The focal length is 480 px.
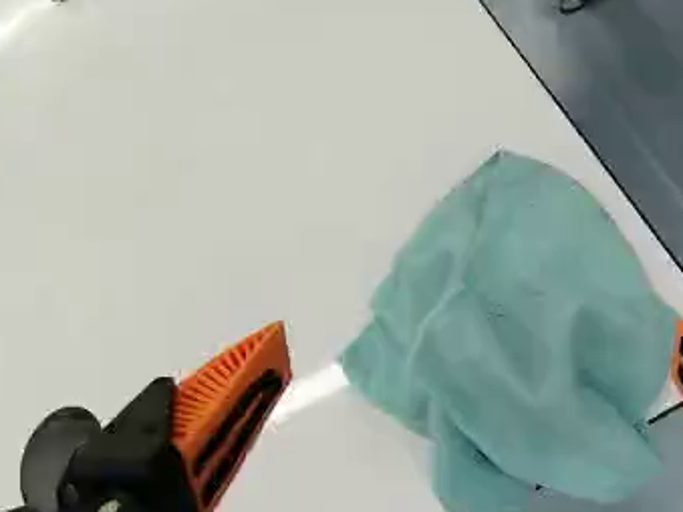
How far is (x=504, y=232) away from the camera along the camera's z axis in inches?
11.35

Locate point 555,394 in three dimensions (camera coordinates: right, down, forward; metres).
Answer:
(0.114, 0.076, 0.246)

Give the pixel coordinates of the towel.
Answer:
(516,325)

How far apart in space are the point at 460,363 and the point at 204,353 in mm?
227

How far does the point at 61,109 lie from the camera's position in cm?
59.7

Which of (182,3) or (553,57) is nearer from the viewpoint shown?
(182,3)

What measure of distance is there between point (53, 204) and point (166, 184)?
12.9 cm

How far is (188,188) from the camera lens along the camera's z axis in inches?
19.06

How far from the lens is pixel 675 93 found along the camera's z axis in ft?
3.29

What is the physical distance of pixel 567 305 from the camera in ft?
0.82

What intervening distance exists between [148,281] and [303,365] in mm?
173

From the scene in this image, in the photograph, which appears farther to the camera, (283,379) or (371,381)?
(371,381)

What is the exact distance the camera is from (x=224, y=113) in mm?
493

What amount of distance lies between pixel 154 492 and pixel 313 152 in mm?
339

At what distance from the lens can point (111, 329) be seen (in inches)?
18.52

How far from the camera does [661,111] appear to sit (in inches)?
39.79

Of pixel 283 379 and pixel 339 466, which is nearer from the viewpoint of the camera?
pixel 283 379

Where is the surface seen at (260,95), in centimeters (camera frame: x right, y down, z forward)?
(-7.2, -15.1, 48.1)
